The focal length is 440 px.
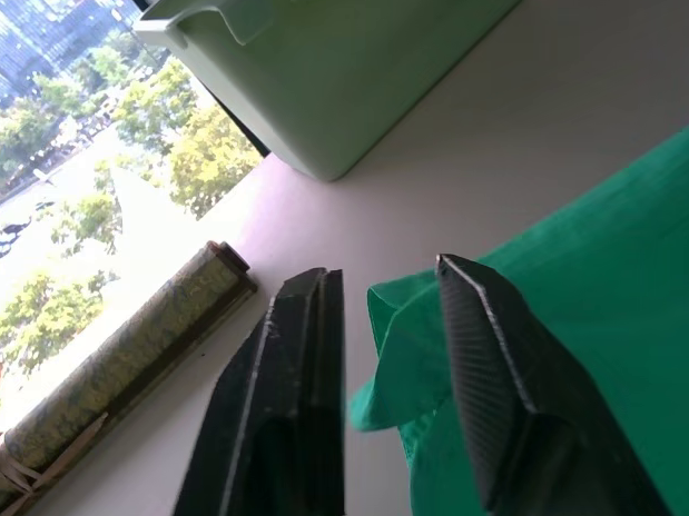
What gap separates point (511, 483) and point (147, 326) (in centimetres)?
27.0

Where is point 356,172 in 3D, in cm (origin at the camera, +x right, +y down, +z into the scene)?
(0.9, -6.5, 33.7)

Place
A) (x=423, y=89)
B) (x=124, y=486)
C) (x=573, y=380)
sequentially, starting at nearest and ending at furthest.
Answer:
(x=573, y=380) → (x=124, y=486) → (x=423, y=89)

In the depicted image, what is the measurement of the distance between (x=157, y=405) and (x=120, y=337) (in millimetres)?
51

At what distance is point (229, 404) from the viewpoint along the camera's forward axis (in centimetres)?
6.3

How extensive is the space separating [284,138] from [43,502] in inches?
11.13

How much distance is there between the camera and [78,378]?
0.281 meters

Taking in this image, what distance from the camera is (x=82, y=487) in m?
0.263

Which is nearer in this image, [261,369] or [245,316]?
[261,369]

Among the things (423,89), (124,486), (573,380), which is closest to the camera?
(573,380)

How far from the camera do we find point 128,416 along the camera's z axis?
28.7cm

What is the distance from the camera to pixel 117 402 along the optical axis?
0.286 m

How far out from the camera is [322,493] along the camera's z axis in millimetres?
64

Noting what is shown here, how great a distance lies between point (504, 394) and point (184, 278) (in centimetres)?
26.1

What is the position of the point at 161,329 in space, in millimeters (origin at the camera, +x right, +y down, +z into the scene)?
(-119, 47, 287)

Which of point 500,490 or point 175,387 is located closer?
point 500,490

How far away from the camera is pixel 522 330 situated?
6.7cm

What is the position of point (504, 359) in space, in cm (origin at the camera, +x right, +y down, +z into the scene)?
(2.3, 1.5, 6.4)

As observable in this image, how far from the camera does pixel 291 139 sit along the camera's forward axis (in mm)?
309

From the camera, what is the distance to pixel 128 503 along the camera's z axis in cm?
23.4

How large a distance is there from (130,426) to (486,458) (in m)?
0.274

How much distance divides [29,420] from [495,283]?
31.4 centimetres

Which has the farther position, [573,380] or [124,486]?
[124,486]
